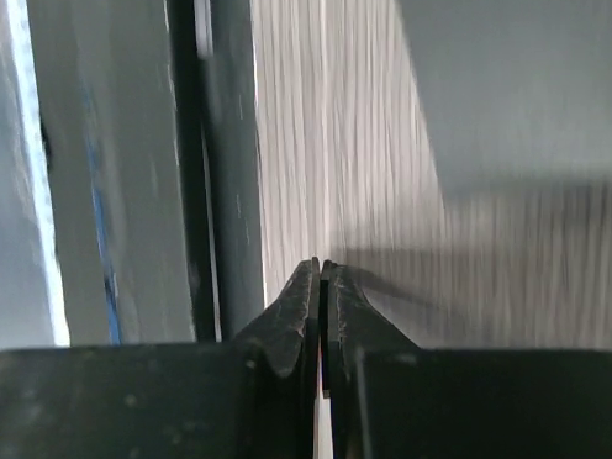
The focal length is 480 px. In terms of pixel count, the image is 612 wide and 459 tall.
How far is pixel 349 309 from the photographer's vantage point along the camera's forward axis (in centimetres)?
10.3

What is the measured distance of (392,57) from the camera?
131mm

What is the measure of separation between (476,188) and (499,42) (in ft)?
0.118

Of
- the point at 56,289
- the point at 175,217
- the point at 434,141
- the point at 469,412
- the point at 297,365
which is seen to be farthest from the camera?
the point at 56,289

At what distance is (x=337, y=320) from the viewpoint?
0.318 feet

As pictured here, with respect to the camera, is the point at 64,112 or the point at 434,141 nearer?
the point at 434,141

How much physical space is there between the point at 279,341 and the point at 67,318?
234 mm

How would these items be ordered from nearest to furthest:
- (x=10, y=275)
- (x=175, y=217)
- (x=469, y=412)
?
(x=469, y=412), (x=175, y=217), (x=10, y=275)

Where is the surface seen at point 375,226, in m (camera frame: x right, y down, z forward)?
(0.021, -0.001, 0.145)

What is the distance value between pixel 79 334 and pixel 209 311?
107 millimetres

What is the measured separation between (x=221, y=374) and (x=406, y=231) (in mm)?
111

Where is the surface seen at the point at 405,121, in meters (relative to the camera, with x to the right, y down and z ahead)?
(0.028, -0.030, 0.132)

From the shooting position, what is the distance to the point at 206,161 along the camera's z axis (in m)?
0.197

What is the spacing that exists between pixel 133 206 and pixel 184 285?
1.72 inches

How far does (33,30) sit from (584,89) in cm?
24.8

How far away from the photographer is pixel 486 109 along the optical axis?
0.385ft

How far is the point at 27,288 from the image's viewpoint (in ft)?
0.996

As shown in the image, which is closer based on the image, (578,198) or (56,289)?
(578,198)

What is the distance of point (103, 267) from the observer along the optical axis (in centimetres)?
24.4

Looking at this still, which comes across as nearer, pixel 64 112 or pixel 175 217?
pixel 175 217

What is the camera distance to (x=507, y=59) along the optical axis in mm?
112

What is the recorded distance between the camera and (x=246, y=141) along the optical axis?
0.585 ft

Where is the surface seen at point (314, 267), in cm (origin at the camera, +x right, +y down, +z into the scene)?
(0.2, 1.1, 13.9)
